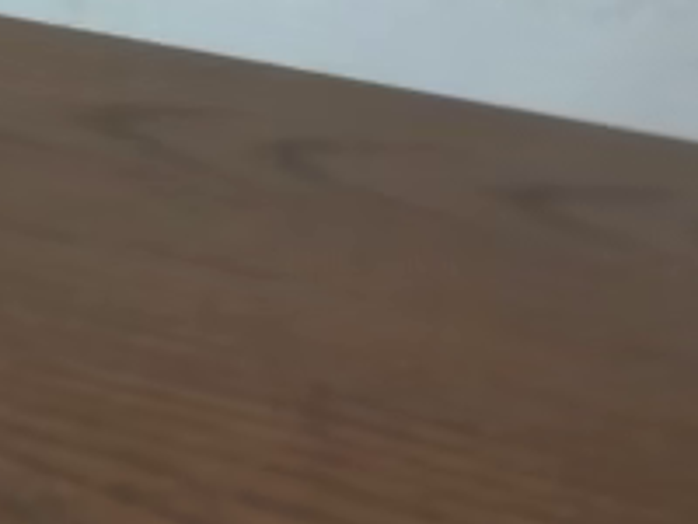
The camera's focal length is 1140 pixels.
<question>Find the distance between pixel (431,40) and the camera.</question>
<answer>approximately 628 millimeters</answer>
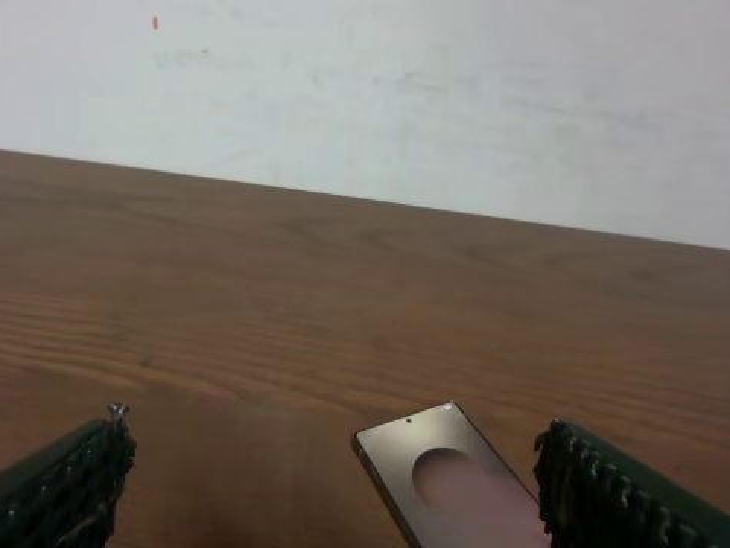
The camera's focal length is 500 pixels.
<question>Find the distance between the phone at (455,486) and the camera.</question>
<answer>approximately 279 millimeters</answer>
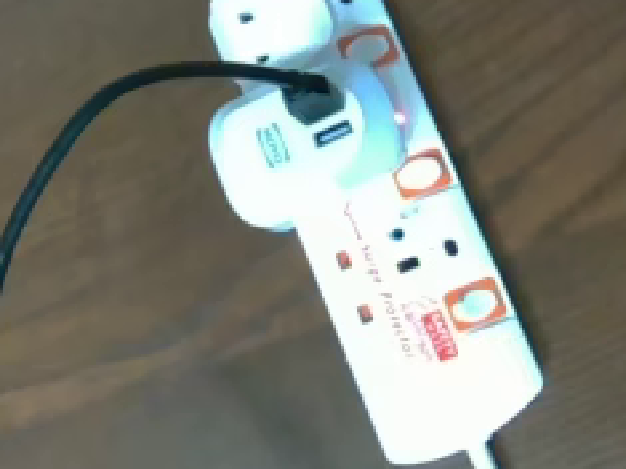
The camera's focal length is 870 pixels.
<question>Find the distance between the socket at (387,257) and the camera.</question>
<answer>approximately 332 millimeters</answer>
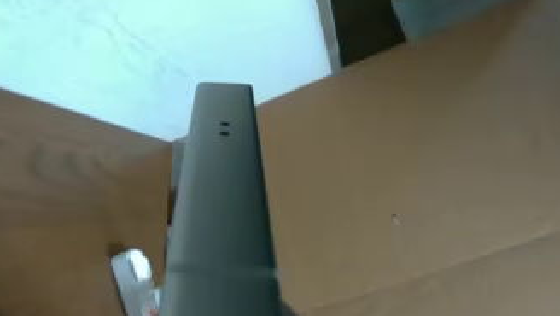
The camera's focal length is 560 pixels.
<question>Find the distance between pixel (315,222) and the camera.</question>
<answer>approximately 1071 millimeters</answer>
